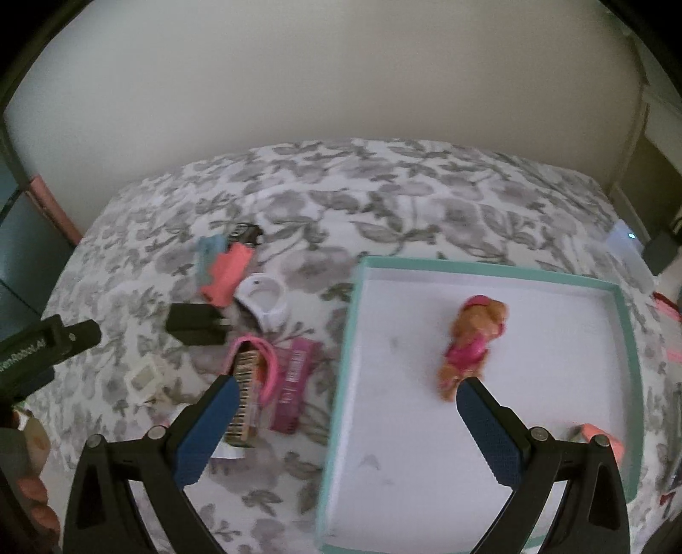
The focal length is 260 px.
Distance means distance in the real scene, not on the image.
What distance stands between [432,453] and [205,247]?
29.2 centimetres

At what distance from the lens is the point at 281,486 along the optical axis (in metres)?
0.162

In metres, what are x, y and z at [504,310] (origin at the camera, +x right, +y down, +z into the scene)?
(0.115, 0.008, 0.165)

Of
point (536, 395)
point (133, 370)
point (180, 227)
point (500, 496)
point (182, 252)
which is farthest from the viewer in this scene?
point (180, 227)

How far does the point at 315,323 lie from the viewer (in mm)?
230

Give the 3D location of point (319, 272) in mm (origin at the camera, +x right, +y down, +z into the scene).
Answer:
(-25, -28, 258)

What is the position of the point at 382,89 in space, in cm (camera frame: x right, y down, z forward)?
(6.3, -35.7, 33.7)

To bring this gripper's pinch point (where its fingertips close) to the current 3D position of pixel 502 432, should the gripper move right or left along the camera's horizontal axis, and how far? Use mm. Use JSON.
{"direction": "right", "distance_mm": 49}

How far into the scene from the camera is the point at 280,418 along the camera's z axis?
0.182m

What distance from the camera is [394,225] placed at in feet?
0.900

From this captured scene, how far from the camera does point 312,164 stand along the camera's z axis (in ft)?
1.200

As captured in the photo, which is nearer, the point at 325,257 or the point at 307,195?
the point at 325,257

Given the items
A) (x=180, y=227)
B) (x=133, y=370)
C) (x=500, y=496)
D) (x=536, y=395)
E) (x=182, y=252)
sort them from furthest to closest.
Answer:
1. (x=180, y=227)
2. (x=182, y=252)
3. (x=133, y=370)
4. (x=536, y=395)
5. (x=500, y=496)

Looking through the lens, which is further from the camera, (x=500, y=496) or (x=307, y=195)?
(x=307, y=195)

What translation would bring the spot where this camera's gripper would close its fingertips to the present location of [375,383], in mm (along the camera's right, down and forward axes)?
(22, 27, 65)

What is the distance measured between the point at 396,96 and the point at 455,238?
296 mm

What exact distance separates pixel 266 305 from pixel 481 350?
19.3cm

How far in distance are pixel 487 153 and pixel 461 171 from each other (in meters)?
0.096

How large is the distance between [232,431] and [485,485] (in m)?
0.189

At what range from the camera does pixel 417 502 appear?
0.467 ft

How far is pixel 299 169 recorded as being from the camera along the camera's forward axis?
0.364 metres

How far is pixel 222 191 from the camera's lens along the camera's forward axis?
1.228 feet

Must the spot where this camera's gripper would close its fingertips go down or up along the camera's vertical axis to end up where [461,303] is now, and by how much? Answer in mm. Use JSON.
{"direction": "up", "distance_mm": 33}

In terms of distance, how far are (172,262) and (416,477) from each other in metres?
0.368

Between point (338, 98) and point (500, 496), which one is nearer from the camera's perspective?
point (500, 496)

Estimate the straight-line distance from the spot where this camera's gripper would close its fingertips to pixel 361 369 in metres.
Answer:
0.075

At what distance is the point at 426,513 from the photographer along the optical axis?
0.136 meters
